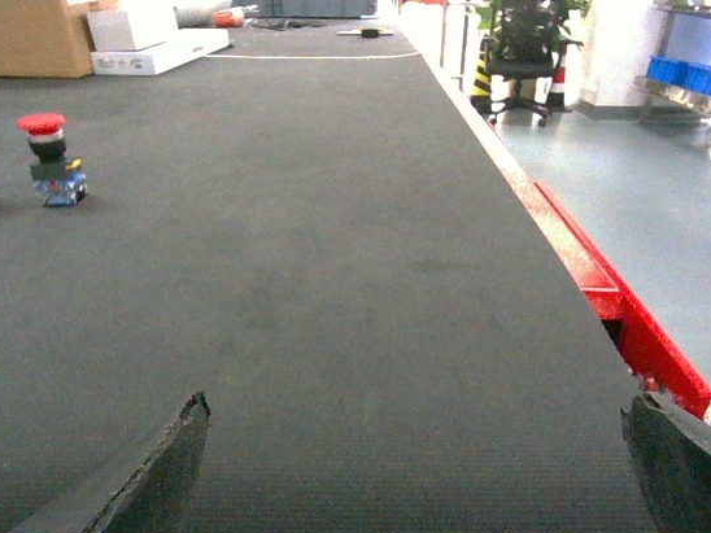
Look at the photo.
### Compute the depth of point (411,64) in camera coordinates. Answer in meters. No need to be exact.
The camera is 1.34 m from point (411,64).

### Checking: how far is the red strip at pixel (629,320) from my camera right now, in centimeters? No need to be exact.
36 cm from the camera.

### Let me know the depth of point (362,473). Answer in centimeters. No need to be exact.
Close to 25 cm.

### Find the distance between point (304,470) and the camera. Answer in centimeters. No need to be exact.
It's about 24 cm away.

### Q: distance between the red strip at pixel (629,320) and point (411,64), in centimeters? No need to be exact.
Straight line: 113 cm.

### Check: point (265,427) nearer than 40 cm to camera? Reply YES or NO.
YES

